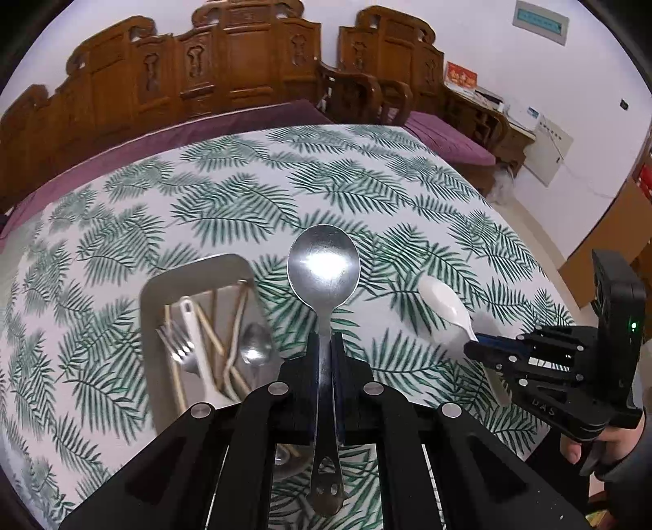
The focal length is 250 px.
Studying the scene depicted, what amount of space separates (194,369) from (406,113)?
909 mm

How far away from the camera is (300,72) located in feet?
2.989

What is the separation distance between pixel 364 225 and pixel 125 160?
0.957 metres

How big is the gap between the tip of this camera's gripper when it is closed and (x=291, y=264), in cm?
4.9

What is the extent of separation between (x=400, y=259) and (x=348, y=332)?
134 mm

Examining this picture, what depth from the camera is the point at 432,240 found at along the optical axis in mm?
366

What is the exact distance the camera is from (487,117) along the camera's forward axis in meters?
0.925

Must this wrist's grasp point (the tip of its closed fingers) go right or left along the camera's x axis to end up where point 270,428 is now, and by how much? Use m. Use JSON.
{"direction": "left", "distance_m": 0.016}

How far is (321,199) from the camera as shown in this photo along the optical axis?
388 mm

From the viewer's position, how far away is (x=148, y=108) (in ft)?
2.423

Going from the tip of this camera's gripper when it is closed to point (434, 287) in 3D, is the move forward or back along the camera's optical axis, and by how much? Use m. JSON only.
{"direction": "forward", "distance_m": 0.085}

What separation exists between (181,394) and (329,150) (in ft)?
1.689

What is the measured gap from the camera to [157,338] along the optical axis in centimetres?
21.3

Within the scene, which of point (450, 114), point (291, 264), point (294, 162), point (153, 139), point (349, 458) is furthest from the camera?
point (450, 114)

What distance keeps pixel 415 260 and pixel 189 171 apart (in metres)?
0.449

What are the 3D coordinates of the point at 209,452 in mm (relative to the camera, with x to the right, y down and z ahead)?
(-34, 52, 55)

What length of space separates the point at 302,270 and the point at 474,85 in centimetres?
194.9

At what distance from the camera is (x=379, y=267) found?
1.056ft

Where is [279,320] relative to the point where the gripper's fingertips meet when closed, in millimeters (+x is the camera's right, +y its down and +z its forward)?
(-50, 11, 134)

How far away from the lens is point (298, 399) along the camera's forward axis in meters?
0.079

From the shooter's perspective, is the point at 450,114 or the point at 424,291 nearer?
the point at 424,291

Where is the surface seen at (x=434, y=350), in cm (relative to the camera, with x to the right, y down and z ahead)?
(12.5, 8.3, 26.1)

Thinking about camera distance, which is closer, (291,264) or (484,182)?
(291,264)

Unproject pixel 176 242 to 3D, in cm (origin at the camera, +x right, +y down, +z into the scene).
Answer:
(-21.3, -4.9, 31.0)

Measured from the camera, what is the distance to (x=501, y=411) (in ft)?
0.712

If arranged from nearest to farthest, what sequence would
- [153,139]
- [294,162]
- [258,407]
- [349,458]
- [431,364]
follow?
[258,407]
[349,458]
[431,364]
[294,162]
[153,139]
